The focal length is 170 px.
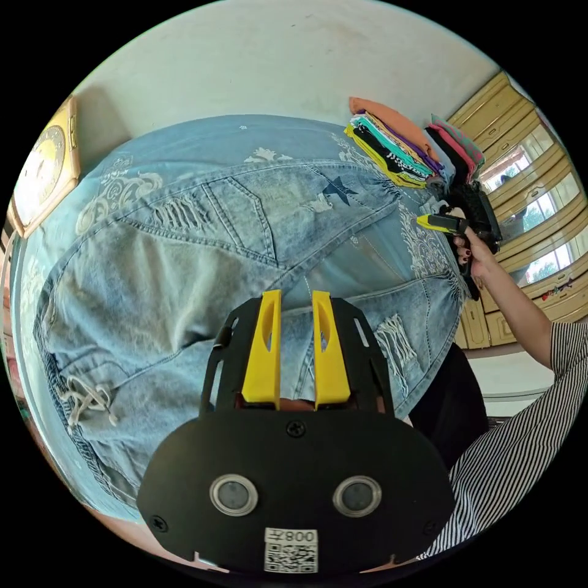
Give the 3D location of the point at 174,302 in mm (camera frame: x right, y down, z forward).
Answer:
(-199, 5, 239)

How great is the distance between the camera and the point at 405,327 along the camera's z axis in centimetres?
35.7

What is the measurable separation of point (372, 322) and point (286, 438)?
335 mm

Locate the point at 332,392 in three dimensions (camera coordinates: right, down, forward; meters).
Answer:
(0.015, 0.038, 0.063)

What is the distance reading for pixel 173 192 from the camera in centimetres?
28.6

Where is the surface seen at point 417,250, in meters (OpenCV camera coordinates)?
(0.394, -0.158, 0.463)

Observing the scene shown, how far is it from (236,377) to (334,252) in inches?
13.18

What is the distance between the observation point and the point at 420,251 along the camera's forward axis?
0.47m

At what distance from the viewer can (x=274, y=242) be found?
326 millimetres

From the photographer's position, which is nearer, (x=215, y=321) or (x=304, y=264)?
(x=215, y=321)

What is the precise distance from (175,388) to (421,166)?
3.584ft

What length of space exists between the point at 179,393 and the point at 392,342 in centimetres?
42.3

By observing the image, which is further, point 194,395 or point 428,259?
point 428,259

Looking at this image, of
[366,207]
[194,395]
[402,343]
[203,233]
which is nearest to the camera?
[194,395]

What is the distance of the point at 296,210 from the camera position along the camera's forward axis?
0.37 metres

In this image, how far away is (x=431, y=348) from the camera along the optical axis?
0.36 meters

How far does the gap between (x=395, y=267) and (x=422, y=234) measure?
278 millimetres

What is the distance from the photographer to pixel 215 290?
266mm

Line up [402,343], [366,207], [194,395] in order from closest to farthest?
[194,395]
[402,343]
[366,207]

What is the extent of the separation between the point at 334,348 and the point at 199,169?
19.75 inches

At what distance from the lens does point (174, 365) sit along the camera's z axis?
21.6 centimetres

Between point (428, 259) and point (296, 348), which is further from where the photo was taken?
point (428, 259)

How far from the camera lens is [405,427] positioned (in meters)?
0.04
